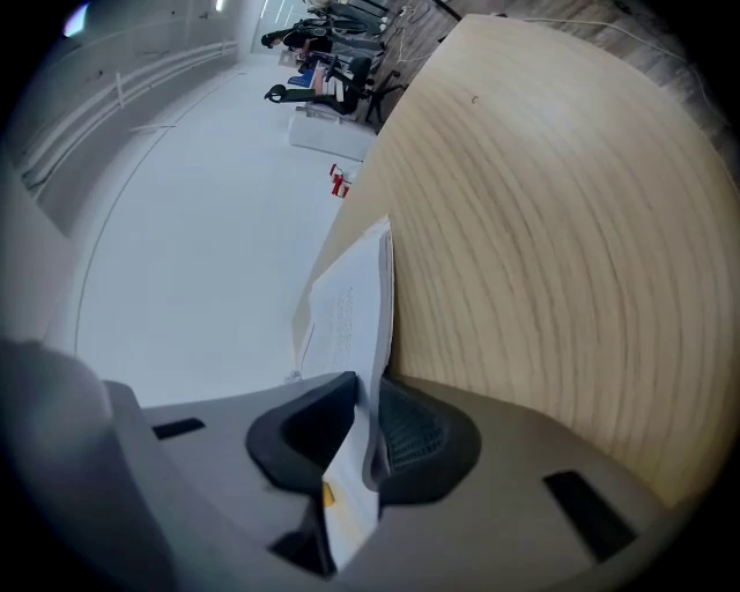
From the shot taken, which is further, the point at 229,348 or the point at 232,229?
the point at 232,229

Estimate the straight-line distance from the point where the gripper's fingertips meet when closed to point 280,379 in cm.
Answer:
82.7

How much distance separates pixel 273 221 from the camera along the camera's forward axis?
0.96 m

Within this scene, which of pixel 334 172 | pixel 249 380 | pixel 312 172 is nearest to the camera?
pixel 249 380

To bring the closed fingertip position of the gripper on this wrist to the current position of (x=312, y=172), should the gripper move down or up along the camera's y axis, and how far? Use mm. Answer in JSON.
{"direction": "up", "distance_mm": 1011}

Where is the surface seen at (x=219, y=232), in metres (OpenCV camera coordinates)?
(-0.854, -0.319, 0.780)

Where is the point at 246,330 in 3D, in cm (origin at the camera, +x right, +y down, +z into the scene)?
(-58.7, 19.3, 72.1)

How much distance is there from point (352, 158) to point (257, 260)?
1.42m

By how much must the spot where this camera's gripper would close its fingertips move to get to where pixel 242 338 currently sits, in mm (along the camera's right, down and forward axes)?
(-594, 175, 592)

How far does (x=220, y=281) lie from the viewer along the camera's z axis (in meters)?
0.72

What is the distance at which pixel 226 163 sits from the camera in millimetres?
911

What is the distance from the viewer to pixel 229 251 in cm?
78.6

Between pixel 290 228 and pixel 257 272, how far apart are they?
352 mm

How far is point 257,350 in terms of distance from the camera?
2.340 ft

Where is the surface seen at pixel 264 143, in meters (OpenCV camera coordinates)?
(-0.932, -1.275, 1.125)

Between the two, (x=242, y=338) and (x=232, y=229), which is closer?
(x=242, y=338)

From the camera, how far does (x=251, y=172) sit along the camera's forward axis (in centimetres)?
98.7

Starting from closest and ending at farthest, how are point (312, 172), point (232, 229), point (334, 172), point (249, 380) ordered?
point (249, 380)
point (232, 229)
point (334, 172)
point (312, 172)

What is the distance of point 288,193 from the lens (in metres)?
1.08

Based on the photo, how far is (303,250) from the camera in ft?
3.26

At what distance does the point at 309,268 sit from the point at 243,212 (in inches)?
22.11

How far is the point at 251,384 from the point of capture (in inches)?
25.51

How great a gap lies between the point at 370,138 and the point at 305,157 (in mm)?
653

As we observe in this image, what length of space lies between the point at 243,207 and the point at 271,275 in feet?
1.68

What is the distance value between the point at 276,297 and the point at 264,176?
936mm

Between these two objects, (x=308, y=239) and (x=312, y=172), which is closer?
(x=308, y=239)
